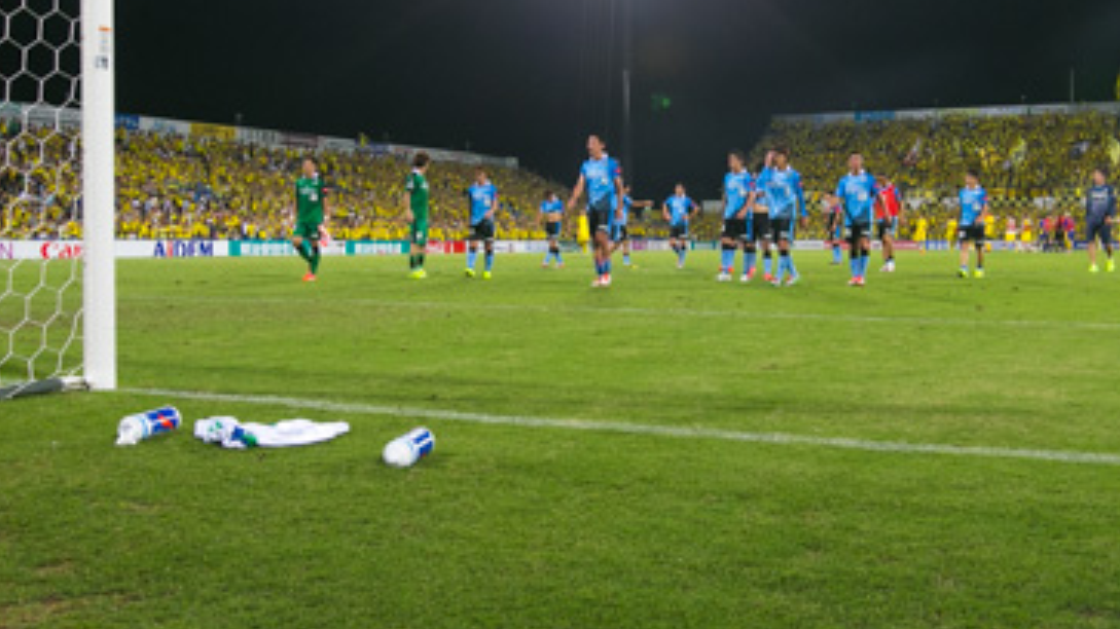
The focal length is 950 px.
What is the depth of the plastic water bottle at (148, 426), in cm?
426.6
